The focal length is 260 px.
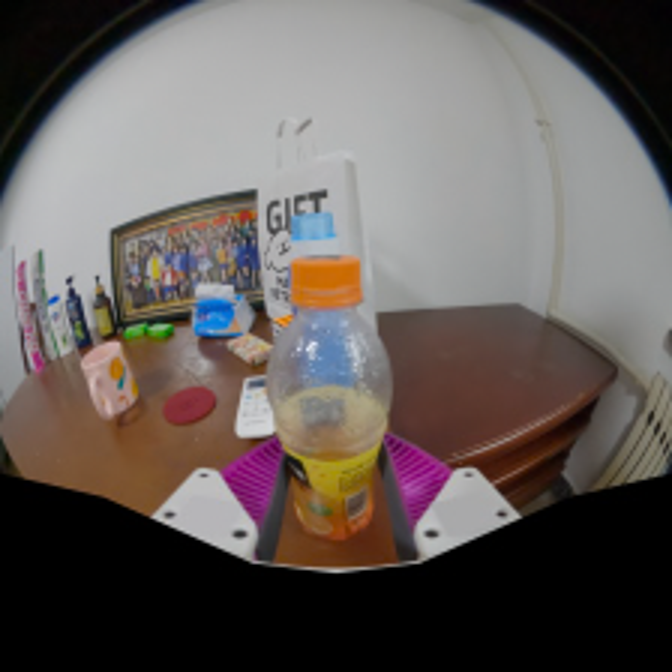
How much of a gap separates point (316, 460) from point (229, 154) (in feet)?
2.851

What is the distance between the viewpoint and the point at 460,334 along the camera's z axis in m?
0.645

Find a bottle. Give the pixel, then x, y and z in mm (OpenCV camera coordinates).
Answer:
(331, 406), at (-2, 27, 98)

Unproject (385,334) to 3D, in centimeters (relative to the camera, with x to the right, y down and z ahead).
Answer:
(12.3, 0.0, 66.7)

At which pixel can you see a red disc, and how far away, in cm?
[190, 400], 35.1 cm

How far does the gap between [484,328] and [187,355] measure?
0.770 meters

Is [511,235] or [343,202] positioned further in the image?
[511,235]

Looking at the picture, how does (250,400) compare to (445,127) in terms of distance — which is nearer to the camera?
(250,400)

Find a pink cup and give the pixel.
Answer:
[112,379]

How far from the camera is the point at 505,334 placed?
2.069ft

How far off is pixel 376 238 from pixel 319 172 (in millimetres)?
427

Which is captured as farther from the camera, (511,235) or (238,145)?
(511,235)

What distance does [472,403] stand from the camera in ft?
1.255

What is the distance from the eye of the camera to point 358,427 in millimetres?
102

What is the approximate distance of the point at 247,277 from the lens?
71.4 cm

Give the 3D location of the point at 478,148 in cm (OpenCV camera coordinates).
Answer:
(53.5, -70.7, 68.5)

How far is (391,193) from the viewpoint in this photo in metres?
0.728

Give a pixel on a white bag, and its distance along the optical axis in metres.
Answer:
(316, 181), 0.389 metres

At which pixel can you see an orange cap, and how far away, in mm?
(328, 283), 93 mm

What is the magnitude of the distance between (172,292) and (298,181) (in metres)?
0.527

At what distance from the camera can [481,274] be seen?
86.6 cm

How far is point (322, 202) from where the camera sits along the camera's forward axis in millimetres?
395

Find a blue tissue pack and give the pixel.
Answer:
(217, 310)
